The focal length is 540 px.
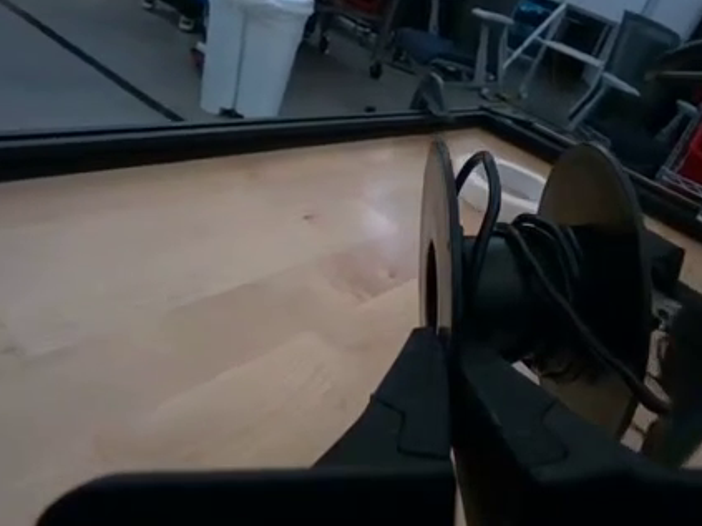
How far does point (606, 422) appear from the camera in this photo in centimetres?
10.6

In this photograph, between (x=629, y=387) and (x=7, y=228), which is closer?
(x=629, y=387)

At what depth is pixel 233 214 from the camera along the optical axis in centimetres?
33.3

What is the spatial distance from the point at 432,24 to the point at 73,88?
1945 mm

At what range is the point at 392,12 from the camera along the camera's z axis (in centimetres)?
360.6

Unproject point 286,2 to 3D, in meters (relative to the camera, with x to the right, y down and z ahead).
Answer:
(-0.270, -1.106, 2.311)

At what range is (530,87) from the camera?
4.65 m

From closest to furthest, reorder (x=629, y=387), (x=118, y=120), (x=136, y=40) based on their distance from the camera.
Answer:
(x=629, y=387) < (x=118, y=120) < (x=136, y=40)

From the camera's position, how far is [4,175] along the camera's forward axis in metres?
0.29

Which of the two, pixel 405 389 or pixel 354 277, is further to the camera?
pixel 354 277

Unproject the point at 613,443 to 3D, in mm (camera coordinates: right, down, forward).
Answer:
(31, 22, 61)

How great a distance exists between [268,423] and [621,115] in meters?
3.17

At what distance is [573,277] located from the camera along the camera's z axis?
118mm

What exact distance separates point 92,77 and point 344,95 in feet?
4.76

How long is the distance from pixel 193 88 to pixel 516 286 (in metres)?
3.04

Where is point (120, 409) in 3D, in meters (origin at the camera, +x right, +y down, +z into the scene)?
(-0.081, 0.052, 0.199)

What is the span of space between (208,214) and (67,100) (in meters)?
2.37

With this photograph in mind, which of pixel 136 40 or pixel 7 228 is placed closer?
pixel 7 228

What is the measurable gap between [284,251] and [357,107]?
3.17 meters

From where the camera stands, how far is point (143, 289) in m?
0.25

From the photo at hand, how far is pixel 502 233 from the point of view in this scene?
0.13 metres

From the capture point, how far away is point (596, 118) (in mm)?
2899

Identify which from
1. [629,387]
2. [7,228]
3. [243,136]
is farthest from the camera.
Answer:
[243,136]
